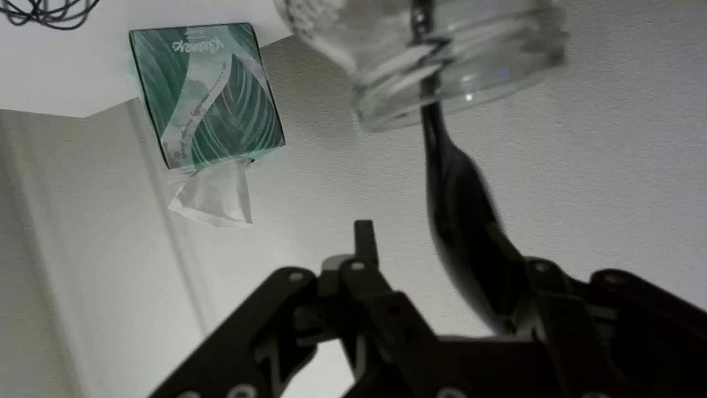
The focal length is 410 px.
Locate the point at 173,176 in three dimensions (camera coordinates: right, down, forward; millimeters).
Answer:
(-179, -24, 403)

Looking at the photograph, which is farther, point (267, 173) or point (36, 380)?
point (36, 380)

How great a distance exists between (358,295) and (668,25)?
67.3 cm

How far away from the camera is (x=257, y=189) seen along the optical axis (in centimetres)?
71.3

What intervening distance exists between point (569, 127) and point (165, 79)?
1.768ft

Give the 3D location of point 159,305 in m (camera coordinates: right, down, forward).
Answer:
(-0.374, 0.203, 0.785)

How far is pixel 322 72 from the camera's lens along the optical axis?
0.662 metres

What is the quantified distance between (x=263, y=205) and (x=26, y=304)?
0.545 meters

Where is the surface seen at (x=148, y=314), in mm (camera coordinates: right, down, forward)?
(-399, 223, 793)

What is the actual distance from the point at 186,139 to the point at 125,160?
0.485m

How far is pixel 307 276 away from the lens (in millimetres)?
119

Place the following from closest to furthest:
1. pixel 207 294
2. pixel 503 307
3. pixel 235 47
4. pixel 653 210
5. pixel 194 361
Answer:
pixel 194 361 < pixel 503 307 < pixel 235 47 < pixel 653 210 < pixel 207 294

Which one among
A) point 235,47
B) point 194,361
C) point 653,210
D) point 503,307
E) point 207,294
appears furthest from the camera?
point 207,294

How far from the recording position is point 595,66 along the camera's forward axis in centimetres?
57.8

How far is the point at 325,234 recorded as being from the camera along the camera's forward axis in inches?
27.34

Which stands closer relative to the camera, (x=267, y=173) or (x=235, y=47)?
(x=235, y=47)

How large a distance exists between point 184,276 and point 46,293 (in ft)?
1.108

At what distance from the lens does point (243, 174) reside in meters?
0.419

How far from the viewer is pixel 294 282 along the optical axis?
11.5 centimetres

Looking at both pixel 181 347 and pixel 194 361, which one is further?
pixel 181 347

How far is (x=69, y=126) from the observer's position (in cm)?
78.8

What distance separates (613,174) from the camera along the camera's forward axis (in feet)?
1.932

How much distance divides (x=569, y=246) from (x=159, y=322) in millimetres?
747
